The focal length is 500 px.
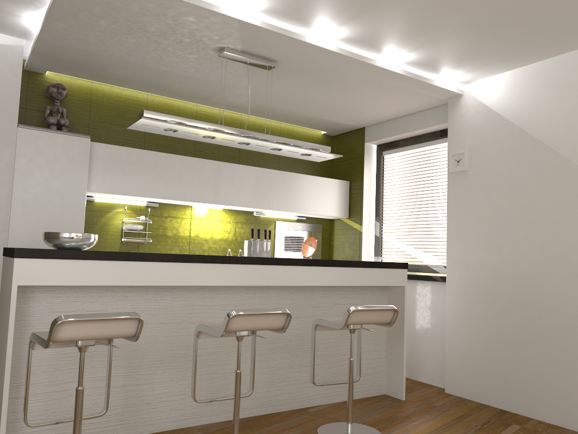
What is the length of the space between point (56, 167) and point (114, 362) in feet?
5.79

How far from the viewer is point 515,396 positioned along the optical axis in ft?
12.8

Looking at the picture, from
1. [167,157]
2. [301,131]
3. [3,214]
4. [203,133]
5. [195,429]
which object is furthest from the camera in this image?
[301,131]

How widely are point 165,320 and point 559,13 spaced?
126 inches

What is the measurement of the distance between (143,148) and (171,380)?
2446 millimetres

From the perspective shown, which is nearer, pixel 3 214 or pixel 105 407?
pixel 105 407

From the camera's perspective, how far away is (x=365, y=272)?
3.97 m

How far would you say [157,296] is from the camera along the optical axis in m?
3.23

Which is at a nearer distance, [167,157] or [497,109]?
[497,109]

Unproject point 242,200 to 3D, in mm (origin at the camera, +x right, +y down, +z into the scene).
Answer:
(-466, -169, 5074)

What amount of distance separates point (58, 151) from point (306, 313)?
7.72ft

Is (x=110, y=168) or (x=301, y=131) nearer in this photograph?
(x=110, y=168)

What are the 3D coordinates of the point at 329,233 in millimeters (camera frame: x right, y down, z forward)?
(499, 203, 6109)

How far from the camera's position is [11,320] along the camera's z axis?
102 inches

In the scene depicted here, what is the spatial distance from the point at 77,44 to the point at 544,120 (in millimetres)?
3615

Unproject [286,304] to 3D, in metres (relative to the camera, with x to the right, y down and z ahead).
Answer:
(-0.02, 0.66, 3.78)

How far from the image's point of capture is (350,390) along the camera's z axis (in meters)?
3.28

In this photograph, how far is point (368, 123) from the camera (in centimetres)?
559

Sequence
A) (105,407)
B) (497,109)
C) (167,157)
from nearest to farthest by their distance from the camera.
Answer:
(105,407) < (497,109) < (167,157)

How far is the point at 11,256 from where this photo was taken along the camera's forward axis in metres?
2.70

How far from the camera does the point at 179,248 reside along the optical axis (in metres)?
5.02

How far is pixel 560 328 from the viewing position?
3.66 meters

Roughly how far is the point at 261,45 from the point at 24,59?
2190 mm
